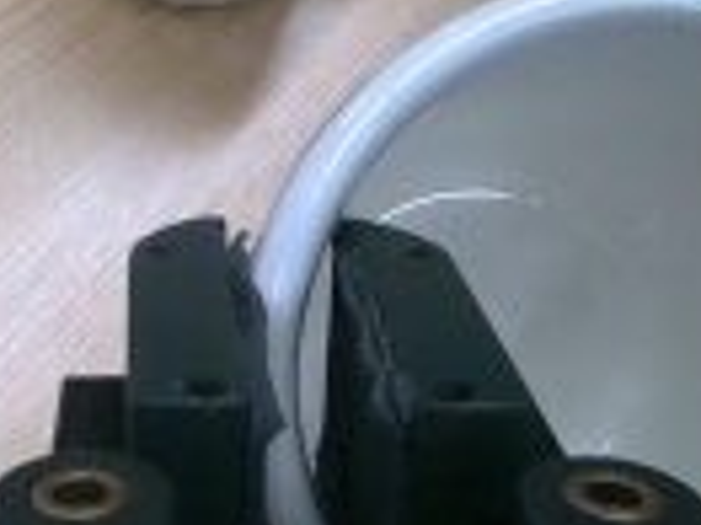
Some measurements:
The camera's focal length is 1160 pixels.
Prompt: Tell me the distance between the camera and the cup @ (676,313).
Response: 120 millimeters.

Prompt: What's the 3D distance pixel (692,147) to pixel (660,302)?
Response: 23 millimeters.

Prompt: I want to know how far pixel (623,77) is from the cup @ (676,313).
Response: 30 millimeters.

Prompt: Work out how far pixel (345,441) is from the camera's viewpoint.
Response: 94 millimeters.

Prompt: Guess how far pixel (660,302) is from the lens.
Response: 122 millimeters.

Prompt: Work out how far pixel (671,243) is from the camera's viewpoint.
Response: 114 millimeters.

